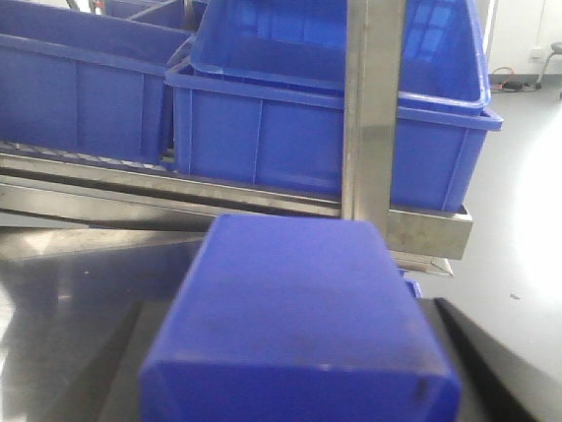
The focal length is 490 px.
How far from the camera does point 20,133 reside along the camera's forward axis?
778 millimetres

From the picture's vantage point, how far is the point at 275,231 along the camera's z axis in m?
0.110

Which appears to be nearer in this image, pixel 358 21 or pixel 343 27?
pixel 358 21

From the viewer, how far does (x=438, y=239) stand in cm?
71.6

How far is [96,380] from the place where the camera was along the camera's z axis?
0.283ft

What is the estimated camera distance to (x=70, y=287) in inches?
22.36

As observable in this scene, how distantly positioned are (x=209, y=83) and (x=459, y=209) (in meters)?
0.407

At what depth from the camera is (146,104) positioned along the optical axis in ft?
2.497

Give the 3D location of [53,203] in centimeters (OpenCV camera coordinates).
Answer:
(-32.5, -1.2, 70.7)

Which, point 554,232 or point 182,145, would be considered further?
point 554,232

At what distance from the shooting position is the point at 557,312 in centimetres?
161.9

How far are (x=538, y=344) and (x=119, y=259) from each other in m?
1.350

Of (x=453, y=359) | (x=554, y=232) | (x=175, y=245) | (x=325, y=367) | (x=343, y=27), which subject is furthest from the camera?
(x=554, y=232)

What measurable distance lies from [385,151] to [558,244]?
68.13 inches

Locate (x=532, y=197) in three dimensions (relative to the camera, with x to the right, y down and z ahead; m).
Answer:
(1.246, -0.069, 2.414)

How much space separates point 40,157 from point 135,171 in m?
0.141

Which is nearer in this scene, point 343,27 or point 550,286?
point 343,27

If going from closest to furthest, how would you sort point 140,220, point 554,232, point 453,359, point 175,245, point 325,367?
point 325,367 → point 453,359 → point 175,245 → point 140,220 → point 554,232

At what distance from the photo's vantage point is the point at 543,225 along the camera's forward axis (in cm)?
214.9

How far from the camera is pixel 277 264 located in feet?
0.318

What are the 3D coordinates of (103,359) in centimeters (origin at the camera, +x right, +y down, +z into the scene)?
(-3.3, 2.7, 9.2)

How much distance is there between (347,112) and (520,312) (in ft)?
4.330

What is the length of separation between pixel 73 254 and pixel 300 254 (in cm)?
60.4
